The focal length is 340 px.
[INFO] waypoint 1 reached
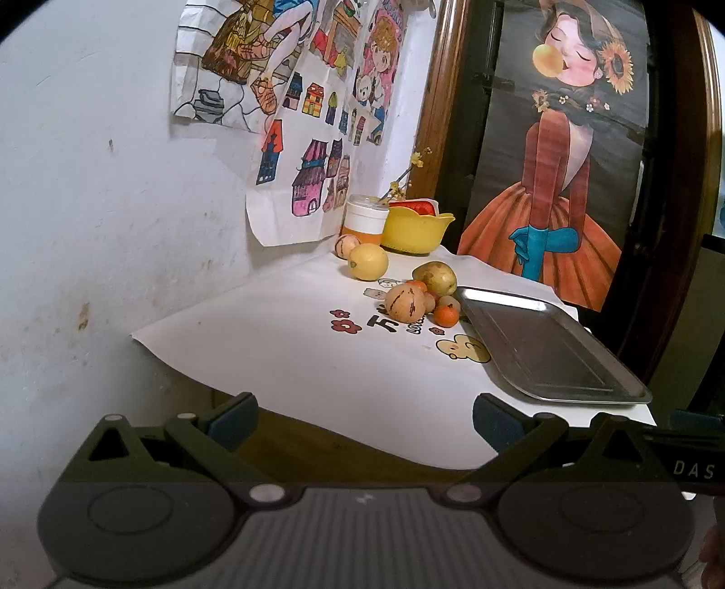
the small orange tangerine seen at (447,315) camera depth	0.377 metres.
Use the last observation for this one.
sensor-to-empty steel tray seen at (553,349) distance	0.376 metres.
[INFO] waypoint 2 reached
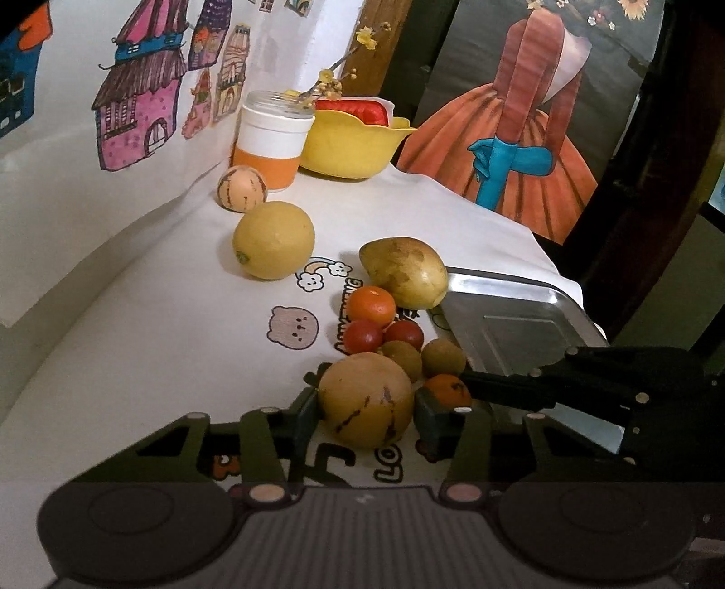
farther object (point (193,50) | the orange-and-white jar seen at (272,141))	The orange-and-white jar seen at (272,141).
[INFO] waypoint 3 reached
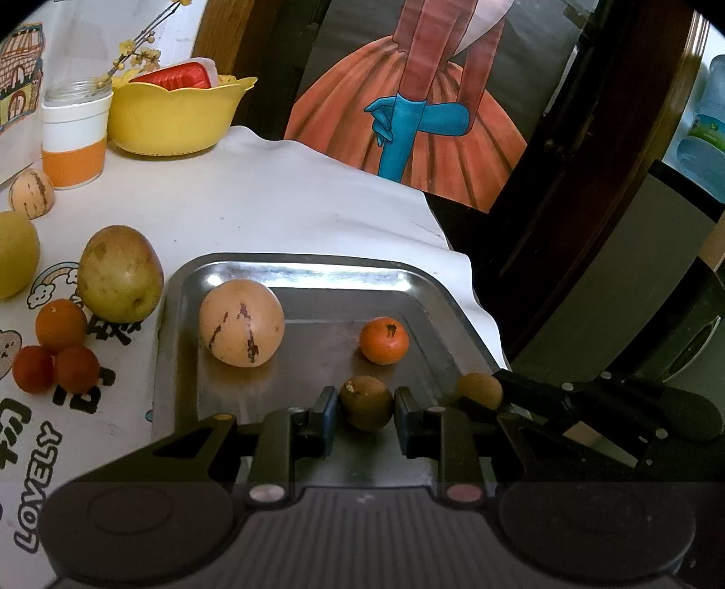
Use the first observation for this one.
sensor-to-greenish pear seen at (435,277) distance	0.450 metres.
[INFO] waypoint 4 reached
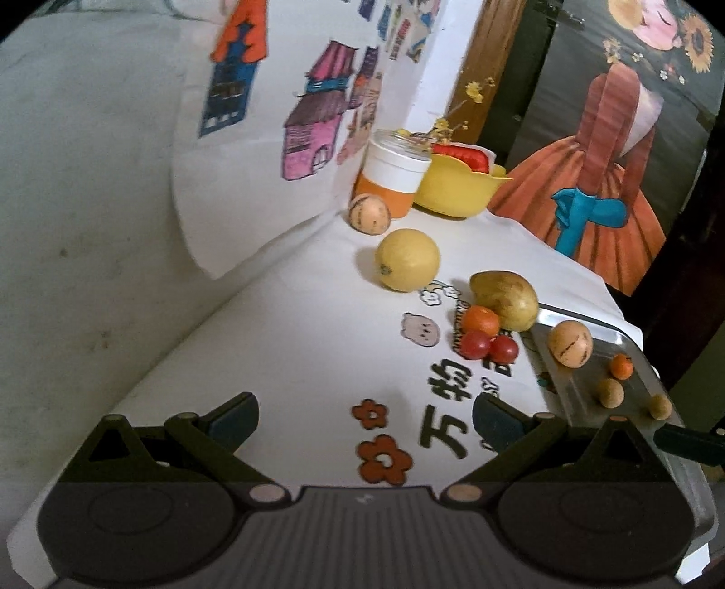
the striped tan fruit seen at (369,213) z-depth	0.356 metres.
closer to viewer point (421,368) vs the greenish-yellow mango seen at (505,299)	Point (421,368).
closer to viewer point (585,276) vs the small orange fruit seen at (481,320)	The small orange fruit seen at (481,320).
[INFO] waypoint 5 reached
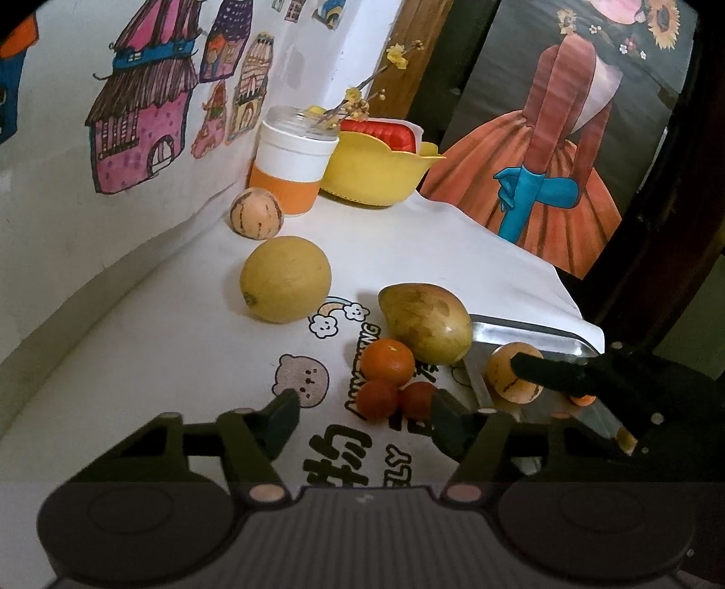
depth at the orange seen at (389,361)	0.193 metres.
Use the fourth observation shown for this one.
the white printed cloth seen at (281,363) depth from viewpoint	0.195 metres.
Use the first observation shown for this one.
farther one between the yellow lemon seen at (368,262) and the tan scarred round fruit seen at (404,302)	The yellow lemon.
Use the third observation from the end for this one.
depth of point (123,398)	0.129 metres.
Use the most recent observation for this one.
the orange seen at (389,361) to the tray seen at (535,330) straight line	0.185 metres.
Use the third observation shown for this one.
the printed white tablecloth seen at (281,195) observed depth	0.340 metres.
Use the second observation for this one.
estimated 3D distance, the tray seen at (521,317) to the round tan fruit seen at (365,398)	0.229 metres.
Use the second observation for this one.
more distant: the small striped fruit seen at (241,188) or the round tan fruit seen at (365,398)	The small striped fruit.
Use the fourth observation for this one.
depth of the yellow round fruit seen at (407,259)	0.268 metres.
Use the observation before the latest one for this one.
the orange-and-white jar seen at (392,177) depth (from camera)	0.387 metres.
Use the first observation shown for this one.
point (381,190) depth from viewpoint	0.852 metres.
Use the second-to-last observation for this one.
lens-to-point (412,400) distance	0.203 metres.
